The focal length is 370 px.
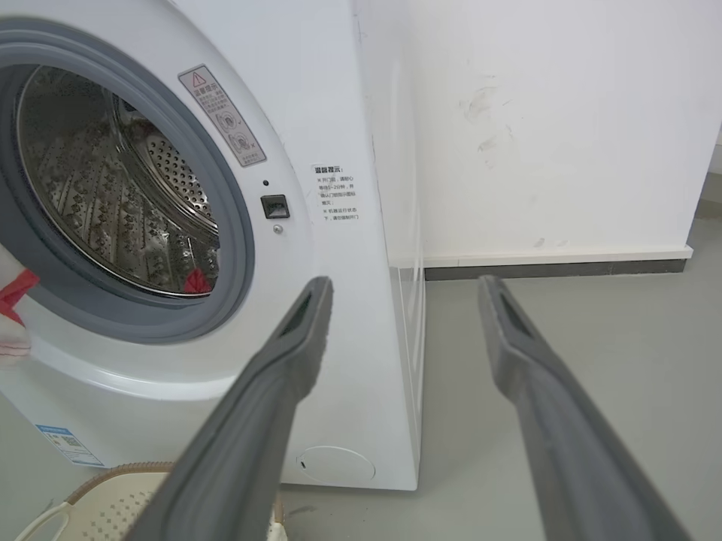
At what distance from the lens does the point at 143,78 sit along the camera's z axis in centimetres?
30.6

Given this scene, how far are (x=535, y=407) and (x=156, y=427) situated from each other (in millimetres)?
619

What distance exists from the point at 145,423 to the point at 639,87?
3.543 feet

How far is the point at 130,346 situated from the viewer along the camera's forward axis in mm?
500

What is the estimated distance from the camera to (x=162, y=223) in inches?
31.26

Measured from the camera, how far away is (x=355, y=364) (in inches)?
16.27

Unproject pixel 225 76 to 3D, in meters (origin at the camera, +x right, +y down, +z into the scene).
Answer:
(-0.104, -0.149, 0.290)

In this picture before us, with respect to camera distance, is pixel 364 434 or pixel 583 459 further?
pixel 364 434

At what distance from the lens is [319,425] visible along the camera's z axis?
490 millimetres

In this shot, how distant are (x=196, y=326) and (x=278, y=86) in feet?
0.968

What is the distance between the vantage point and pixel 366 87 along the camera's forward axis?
0.264m

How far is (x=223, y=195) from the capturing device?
1.143ft

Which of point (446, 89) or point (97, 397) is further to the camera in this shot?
point (446, 89)

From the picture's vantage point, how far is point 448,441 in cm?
63.2

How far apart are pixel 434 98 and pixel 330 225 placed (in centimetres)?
62.0

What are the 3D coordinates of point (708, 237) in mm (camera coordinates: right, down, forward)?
(1035, -100, 979)

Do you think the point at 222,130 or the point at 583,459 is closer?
the point at 583,459

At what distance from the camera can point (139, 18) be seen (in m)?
0.279

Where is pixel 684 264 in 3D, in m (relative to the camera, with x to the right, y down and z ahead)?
(0.837, -0.015, 0.865)

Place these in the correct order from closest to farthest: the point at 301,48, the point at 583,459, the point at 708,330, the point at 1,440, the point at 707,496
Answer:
the point at 583,459, the point at 301,48, the point at 707,496, the point at 708,330, the point at 1,440

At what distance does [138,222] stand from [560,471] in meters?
0.855

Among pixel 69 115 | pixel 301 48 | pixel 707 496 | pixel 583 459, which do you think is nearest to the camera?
pixel 583 459

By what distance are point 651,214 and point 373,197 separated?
0.867 metres
